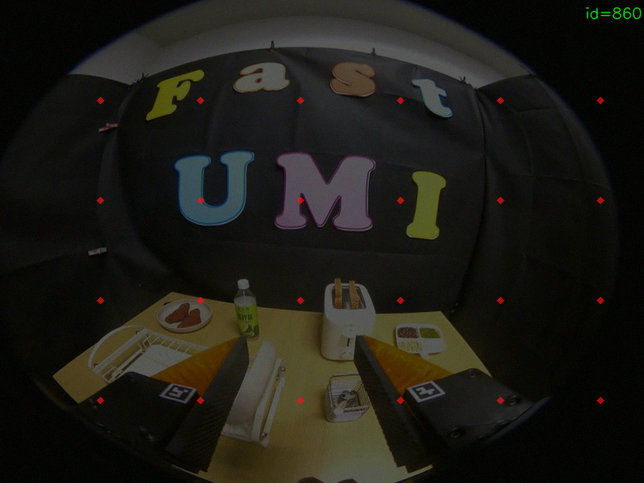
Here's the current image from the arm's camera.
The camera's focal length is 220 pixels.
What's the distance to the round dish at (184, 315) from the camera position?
Roughly 59.9 cm.
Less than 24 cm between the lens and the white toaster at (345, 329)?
No
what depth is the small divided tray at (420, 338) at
The camera is 55.8 cm from the small divided tray at (420, 338).
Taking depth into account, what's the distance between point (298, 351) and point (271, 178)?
Approximately 64.7 cm.
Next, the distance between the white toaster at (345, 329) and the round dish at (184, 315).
Estimated: 54.1 cm.
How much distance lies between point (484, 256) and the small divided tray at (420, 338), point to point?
~59.9 cm
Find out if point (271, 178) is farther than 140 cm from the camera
No
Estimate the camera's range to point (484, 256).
Point (484, 256) sits about 83.0 cm away.
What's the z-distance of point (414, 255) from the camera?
Around 84.5 cm.
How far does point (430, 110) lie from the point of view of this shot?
Estimated at 72.1 cm.
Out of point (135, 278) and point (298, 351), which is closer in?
point (298, 351)
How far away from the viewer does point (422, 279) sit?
The camera is 87.2 cm from point (422, 279).
